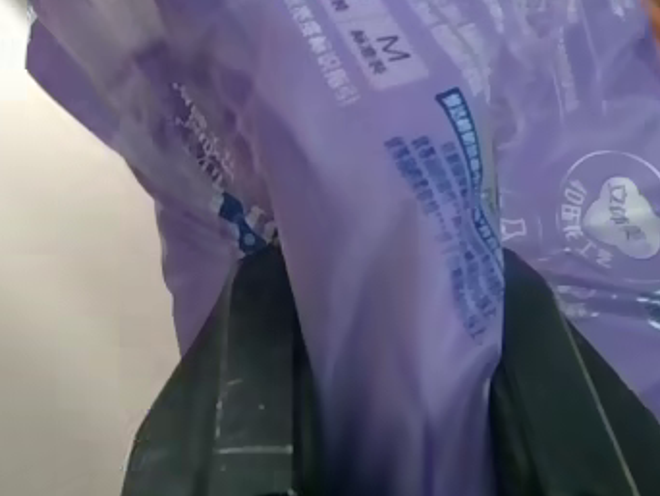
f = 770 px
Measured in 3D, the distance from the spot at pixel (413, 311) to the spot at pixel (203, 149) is 4 centimeters.
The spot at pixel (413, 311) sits 6 centimeters from the camera.
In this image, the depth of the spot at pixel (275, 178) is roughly 7 centimeters.
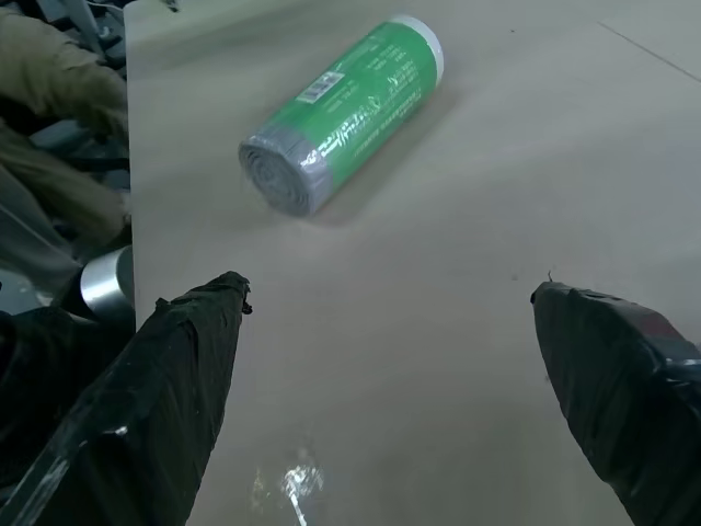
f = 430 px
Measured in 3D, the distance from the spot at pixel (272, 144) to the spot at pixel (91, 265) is 26 centimeters.
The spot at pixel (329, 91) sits 22 centimeters from the camera.
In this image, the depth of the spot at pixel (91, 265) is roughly 37 centimeters.
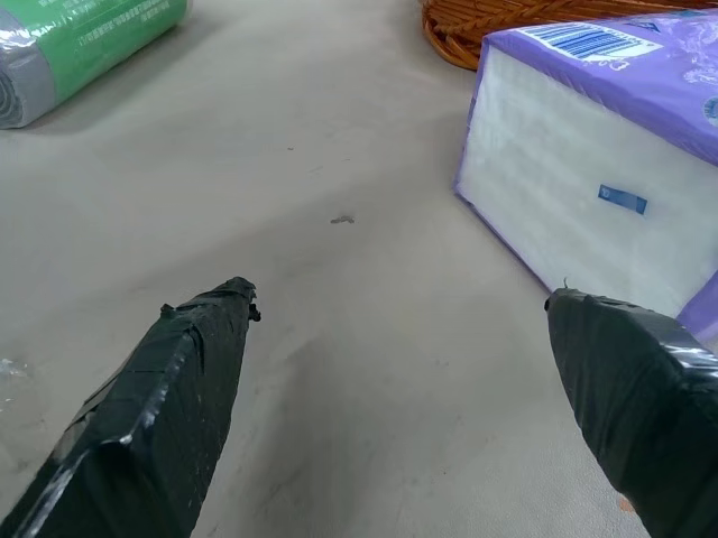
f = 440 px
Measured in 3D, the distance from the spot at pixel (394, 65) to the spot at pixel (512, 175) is 14 centimeters.
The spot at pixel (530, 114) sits 14 centimeters from the camera.
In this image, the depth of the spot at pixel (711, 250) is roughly 10 centimeters.
